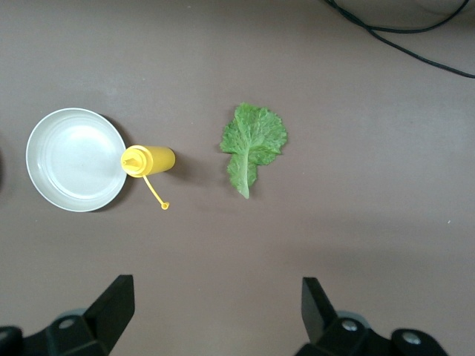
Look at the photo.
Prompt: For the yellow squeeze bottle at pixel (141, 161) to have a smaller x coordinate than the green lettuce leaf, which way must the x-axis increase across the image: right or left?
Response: right

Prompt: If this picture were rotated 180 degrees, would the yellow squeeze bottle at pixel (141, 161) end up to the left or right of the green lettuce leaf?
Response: right

